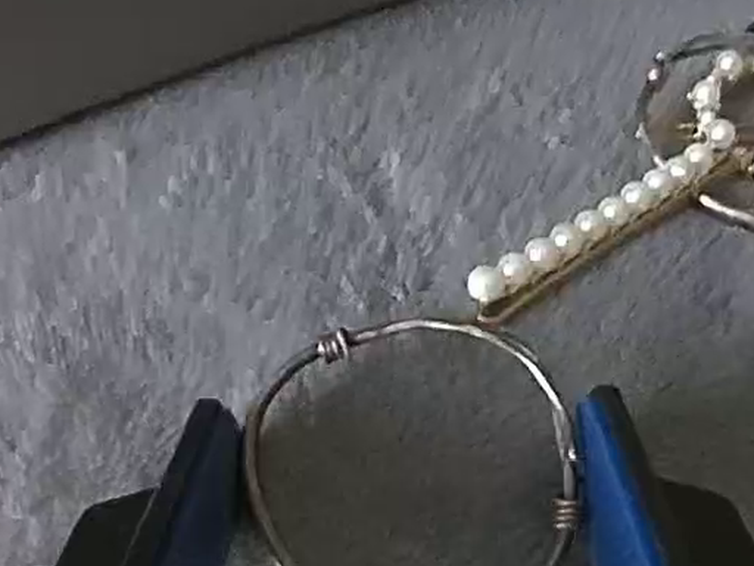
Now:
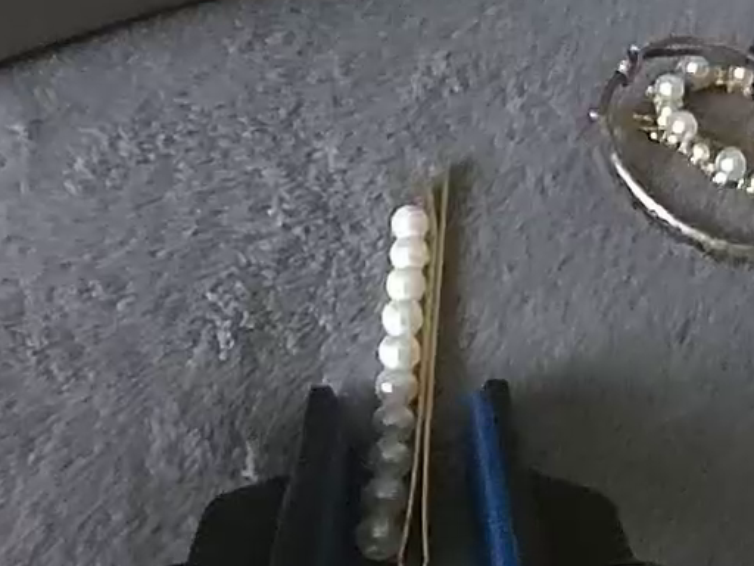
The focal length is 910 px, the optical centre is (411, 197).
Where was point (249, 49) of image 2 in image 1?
[322, 79]
